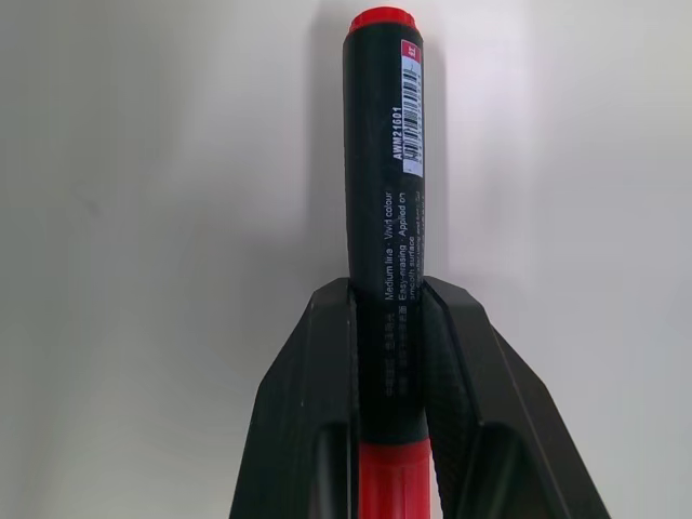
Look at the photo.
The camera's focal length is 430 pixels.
> Quick one: depth of point (216, 218) (meters)? Just the number.
0.11
> What's the distance from my viewpoint to point (260, 388) (meters)? Just the number.
0.06
> How far does point (348, 60) lie from the point of view of this shot (meters)? Just the number.
0.09
> Report the depth value at point (329, 205). Measure in meters. Just the number.
0.11
> Depth to point (413, 384), please. Measure in meters. Just the number.
0.08
> Guess how far point (313, 242) is from the lens. Measure in meters. Just the number.
0.11
> Between point (329, 205) and point (216, 218), how far is it (meters)? Just the number.
0.03
